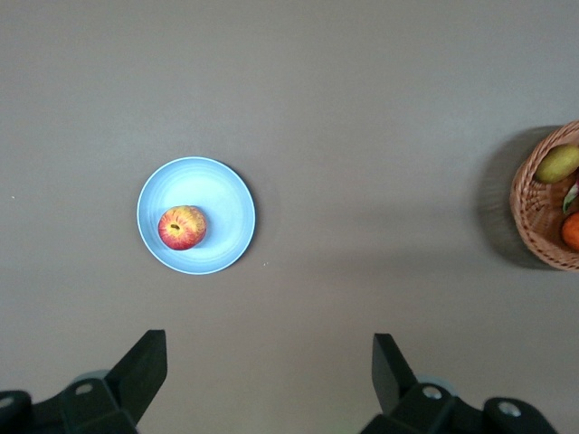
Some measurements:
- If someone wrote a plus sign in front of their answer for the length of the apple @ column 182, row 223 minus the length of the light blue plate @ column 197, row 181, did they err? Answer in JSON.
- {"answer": "yes"}
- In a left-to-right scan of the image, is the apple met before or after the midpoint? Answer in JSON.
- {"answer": "before"}
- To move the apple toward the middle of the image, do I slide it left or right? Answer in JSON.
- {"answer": "right"}
